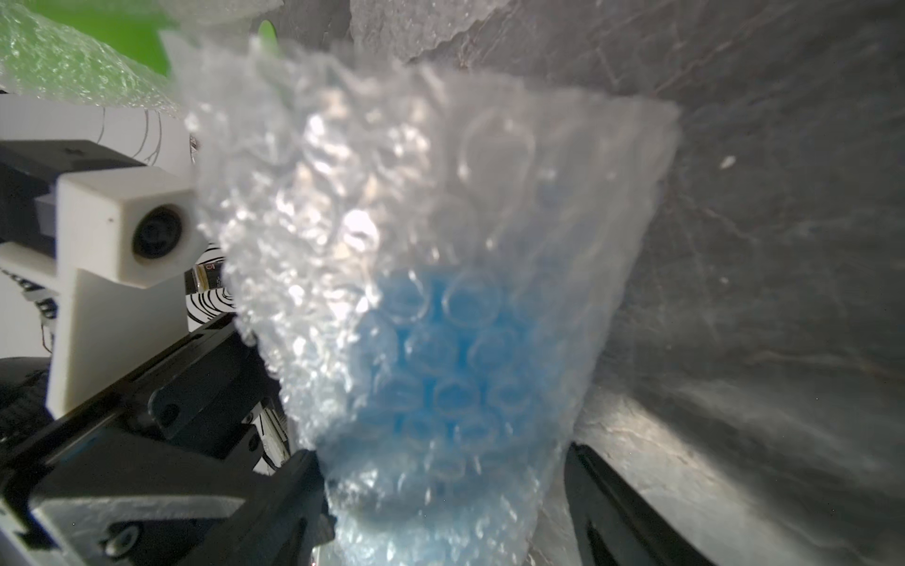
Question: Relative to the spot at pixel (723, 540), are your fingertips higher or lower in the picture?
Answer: Higher.

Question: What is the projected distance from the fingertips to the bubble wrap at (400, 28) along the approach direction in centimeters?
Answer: About 12.7 centimetres.

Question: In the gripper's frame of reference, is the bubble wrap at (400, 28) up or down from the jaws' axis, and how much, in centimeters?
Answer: Up by 12.2 centimetres.

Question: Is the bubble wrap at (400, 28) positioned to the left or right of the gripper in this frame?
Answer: Left.

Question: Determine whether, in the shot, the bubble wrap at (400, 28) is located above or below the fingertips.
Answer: Above.

